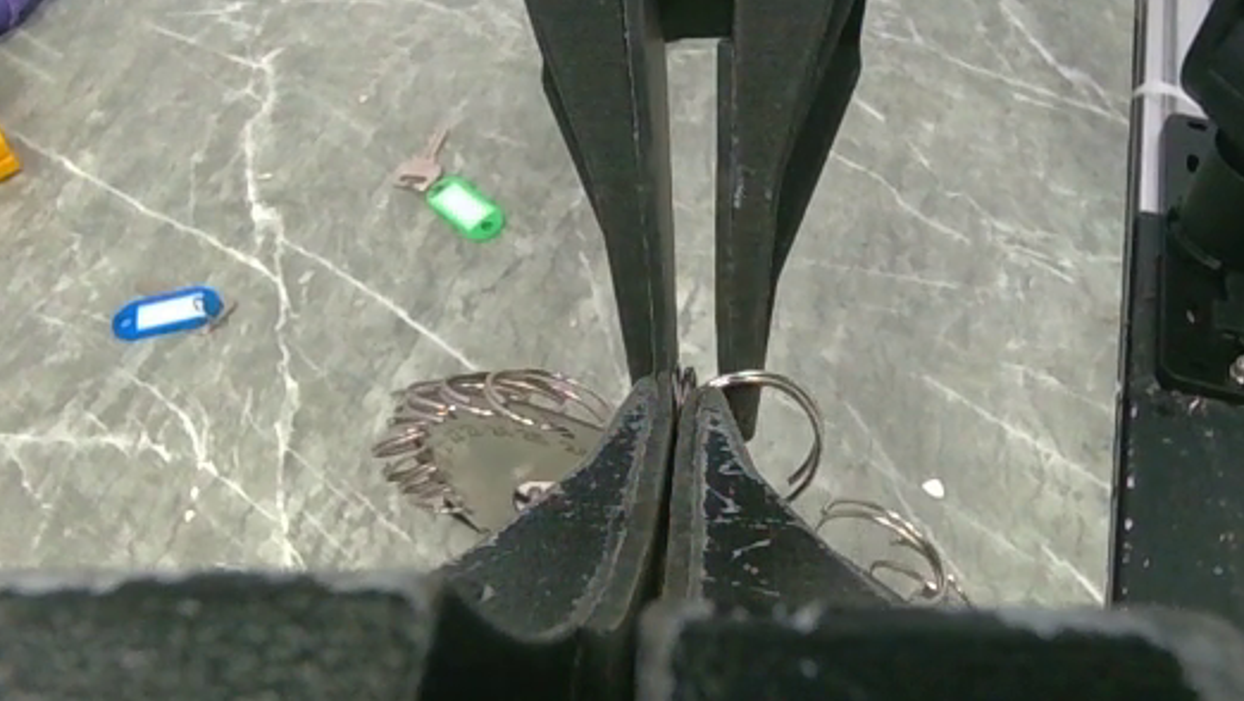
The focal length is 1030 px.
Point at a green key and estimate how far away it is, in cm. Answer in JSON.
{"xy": [465, 206], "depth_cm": 53.4}
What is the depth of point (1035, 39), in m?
0.655
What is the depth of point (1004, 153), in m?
0.580
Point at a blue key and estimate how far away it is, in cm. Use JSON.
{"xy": [168, 315], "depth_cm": 48.1}
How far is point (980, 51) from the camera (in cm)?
64.6
